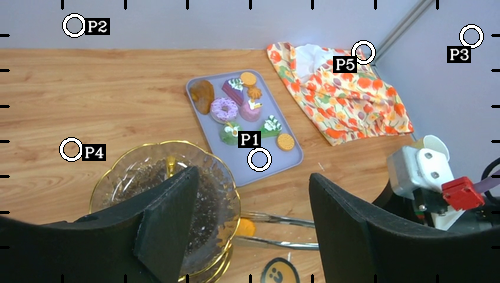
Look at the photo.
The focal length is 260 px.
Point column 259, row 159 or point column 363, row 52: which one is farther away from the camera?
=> point column 363, row 52
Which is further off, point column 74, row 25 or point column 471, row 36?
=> point column 471, row 36
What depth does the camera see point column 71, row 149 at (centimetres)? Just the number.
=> 50.6
